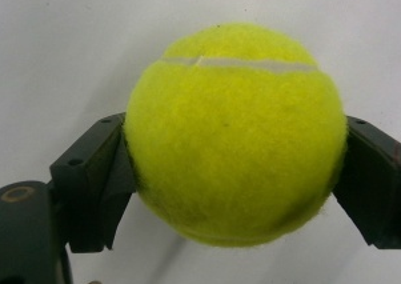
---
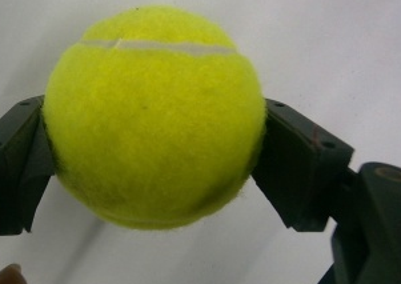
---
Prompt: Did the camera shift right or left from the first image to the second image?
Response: Right.

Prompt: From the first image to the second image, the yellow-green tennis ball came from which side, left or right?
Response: Right.

